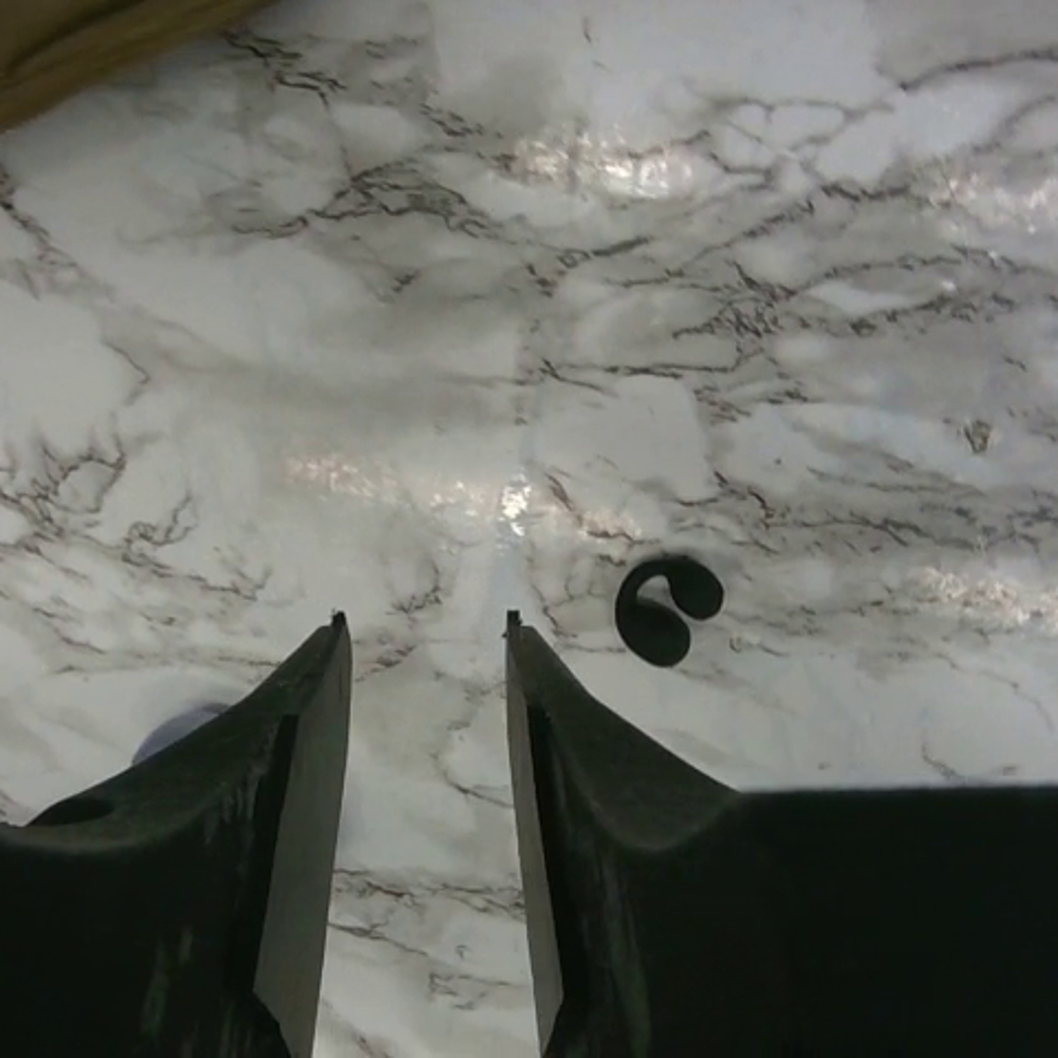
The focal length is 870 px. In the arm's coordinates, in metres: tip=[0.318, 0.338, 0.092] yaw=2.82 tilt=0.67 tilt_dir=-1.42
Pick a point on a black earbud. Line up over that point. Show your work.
Black earbud: at (655, 633)
Going straight down, the gripper lands at: (541, 528)
Offset right in the image ~ 0.030 m
Offset up in the image ~ -0.023 m
Image right, in the arm's axes = (cos(yaw), sin(yaw)) = (cos(2.82), sin(2.82)) = (-0.949, 0.316)
Image up, in the arm's axes = (-sin(yaw), cos(yaw)) = (-0.316, -0.949)
Move = offset right * image right + offset up * image up = 0.030 * (-0.949, 0.316) + (-0.023) * (-0.316, -0.949) = (-0.021, 0.031) m
New position = tip + move = (0.318, 0.338) + (-0.021, 0.031) = (0.297, 0.369) m
Length of the move = sqrt((-0.021)**2 + 0.031**2) = 0.037 m
Lined up already (within 0.02 m)? 0.037 >= 0.02, so no
